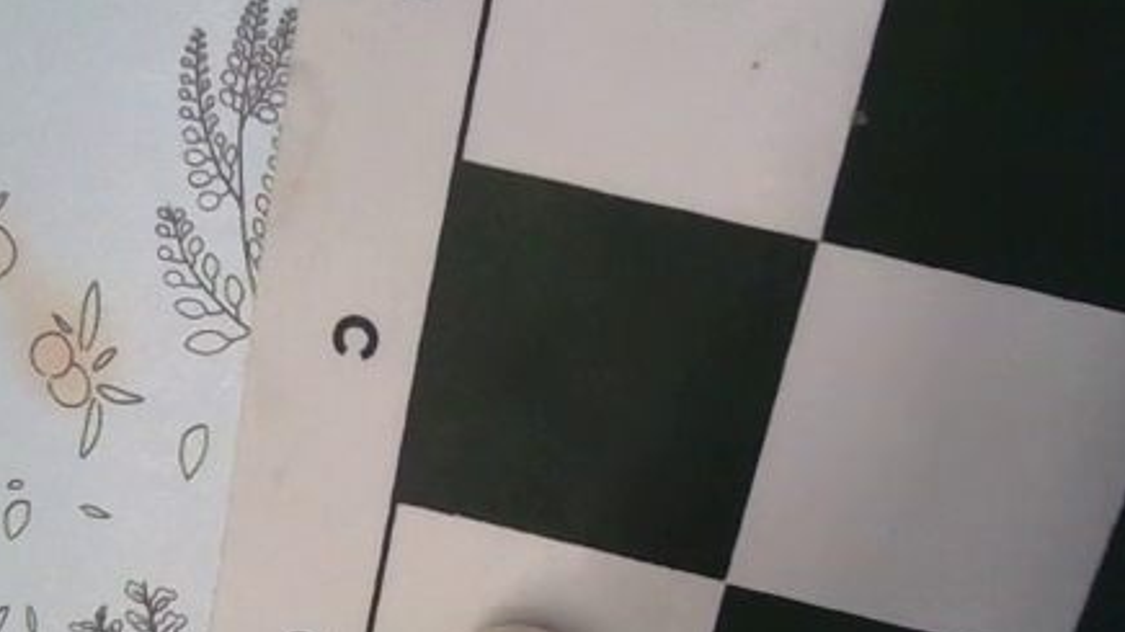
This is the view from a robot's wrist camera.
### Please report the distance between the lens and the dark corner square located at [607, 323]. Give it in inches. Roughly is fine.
It's about 5 in away.

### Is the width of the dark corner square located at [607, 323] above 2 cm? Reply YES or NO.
YES

